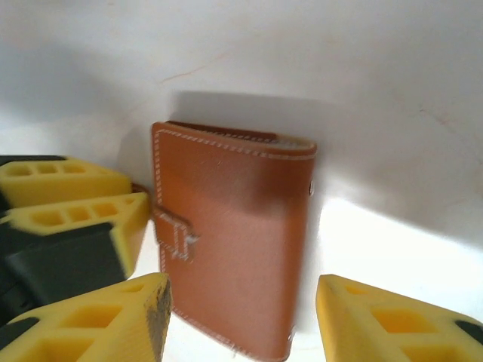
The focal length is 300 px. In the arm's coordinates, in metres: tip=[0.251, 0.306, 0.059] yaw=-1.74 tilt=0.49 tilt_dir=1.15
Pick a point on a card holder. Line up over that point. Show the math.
Card holder: pixel (232, 188)
Going straight down, the gripper lands at: (273, 248)
Error right in the picture ~ -0.017 m
Error up in the picture ~ 0.022 m
Picture right, in the arm's axes = (cos(yaw), sin(yaw)) = (cos(-1.74), sin(-1.74)) = (-0.168, -0.986)
Picture up, in the arm's axes = (-sin(yaw), cos(yaw)) = (0.986, -0.168)
Move = error right * picture right + error up * picture up = -0.017 * (-0.168, -0.986) + 0.022 * (0.986, -0.168) = (0.025, 0.013) m
Target = tip + move = (0.251, 0.306) + (0.025, 0.013) = (0.276, 0.319) m
Distance to move = sqrt(0.025**2 + 0.013**2) = 0.028 m
Lined up already (within 0.02 m)? 0.028 >= 0.02, so no
